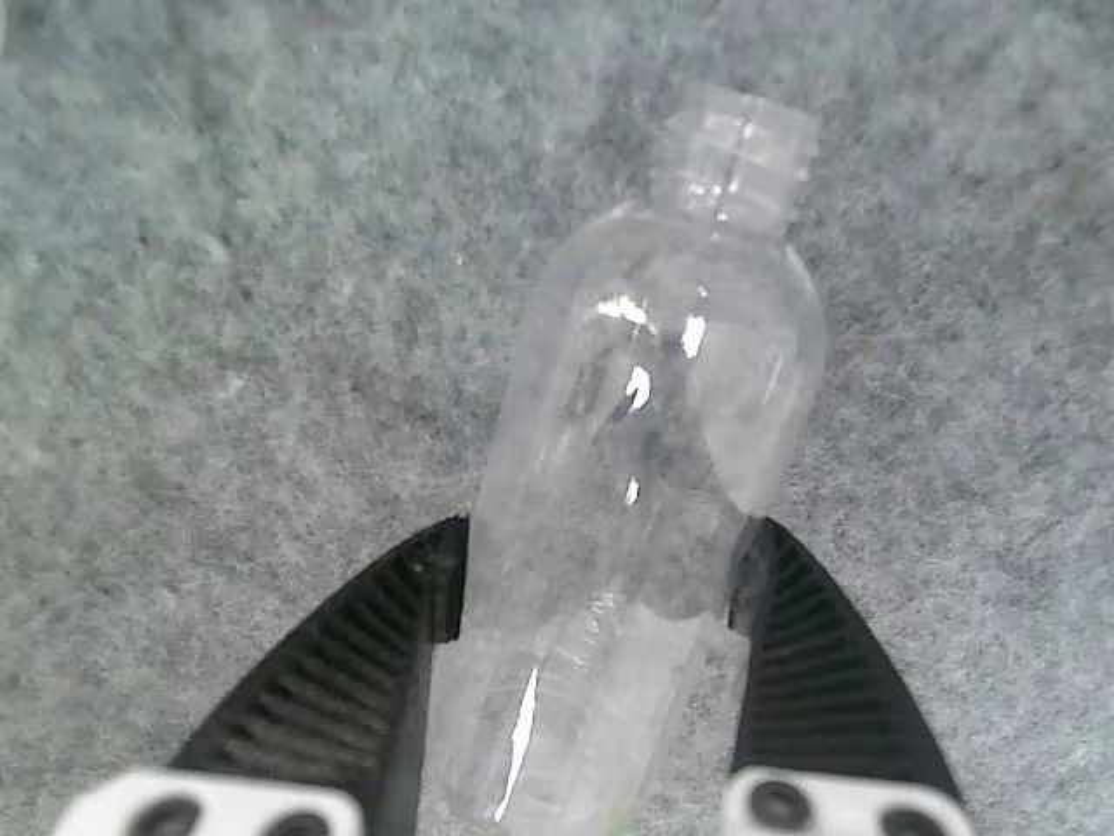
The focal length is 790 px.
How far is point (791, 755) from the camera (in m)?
0.083
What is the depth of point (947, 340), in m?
0.137
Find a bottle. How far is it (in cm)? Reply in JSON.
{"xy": [671, 356], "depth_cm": 12.2}
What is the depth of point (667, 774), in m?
0.171
